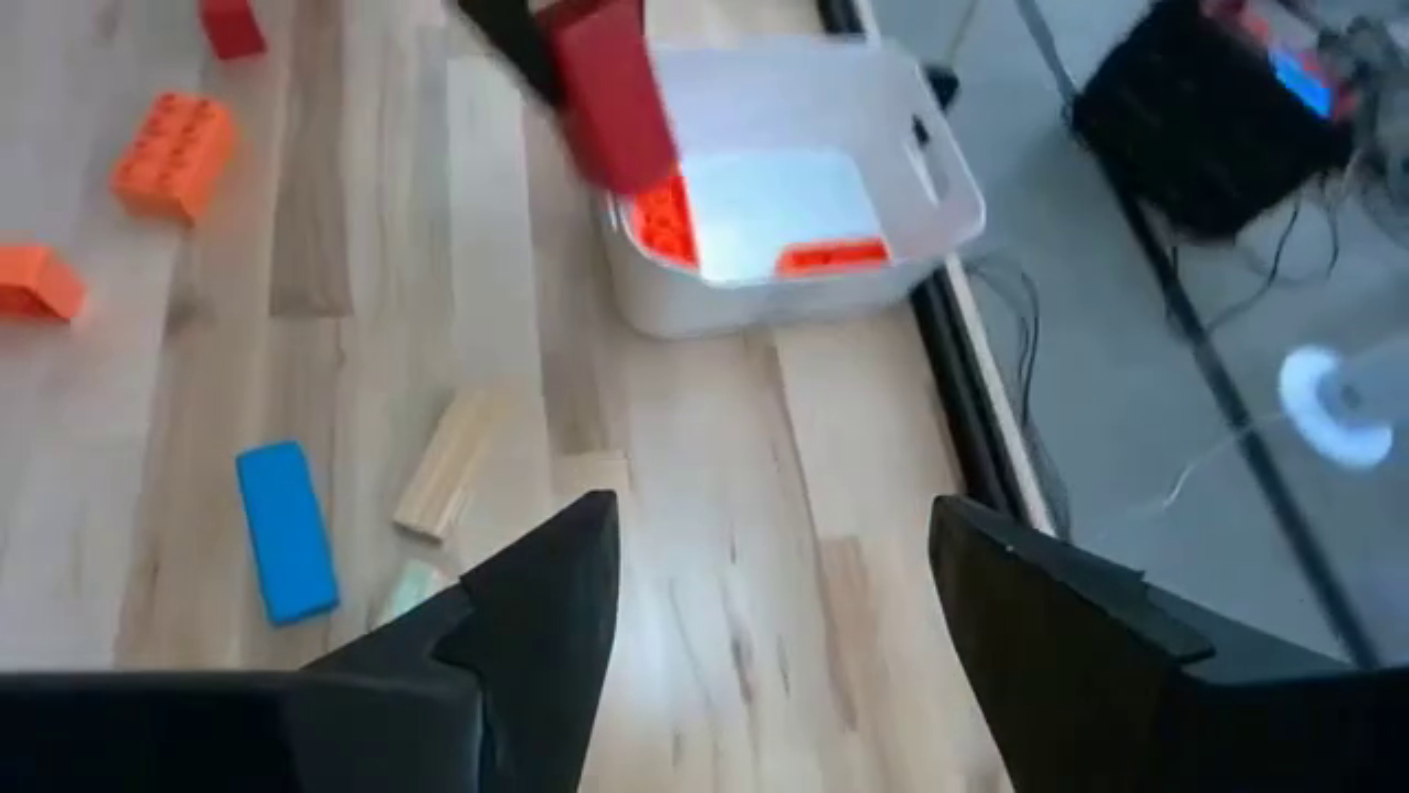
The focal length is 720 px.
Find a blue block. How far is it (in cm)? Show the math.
Location: (280, 514)
Edge pixels: (270, 445), (304, 617)
Apparent span = √((304 - 270)² + (617 - 445)²) = 175 px
Real span ≈ 7.9 cm
Distance = focal length · real span / apparent span = 720 · 7.9 / 175 = 32.5 cm
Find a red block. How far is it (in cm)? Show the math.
Location: (624, 111)
Edge pixels: (561, 106), (655, 83)
Apparent span = √((655 - 561)² + (106 - 83)²) = 97 px
Real span ≈ 3.2 cm
Distance = focal length · real span / apparent span = 720 · 3.2 / 97 = 23.8 cm
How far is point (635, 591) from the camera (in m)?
0.341
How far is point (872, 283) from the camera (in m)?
0.399
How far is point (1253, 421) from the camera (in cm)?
164.5
